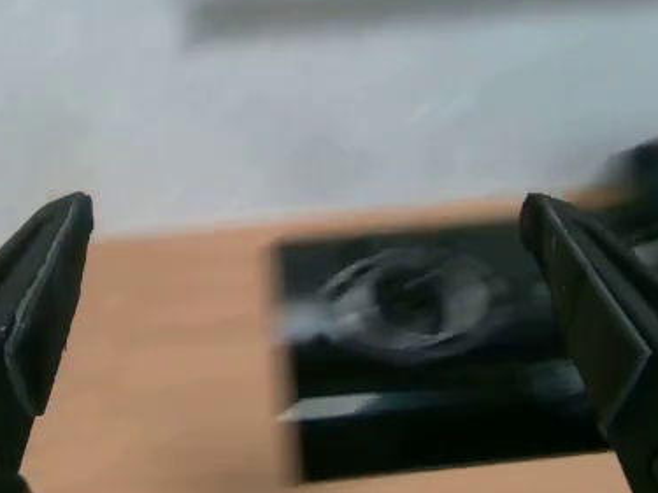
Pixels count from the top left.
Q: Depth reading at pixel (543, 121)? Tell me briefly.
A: Estimated at 945 millimetres.
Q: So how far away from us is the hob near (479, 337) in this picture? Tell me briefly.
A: Approximately 723 millimetres.
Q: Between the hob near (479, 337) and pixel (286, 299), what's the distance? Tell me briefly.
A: Somewhere around 250 millimetres.
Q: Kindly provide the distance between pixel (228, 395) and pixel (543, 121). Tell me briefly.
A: approx 656 millimetres
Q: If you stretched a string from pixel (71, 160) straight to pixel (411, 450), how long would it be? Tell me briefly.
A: Best guess: 617 millimetres.
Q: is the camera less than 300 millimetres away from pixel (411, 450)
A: No
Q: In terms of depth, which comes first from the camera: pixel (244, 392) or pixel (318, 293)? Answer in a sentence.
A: Pixel (244, 392) is nearer.
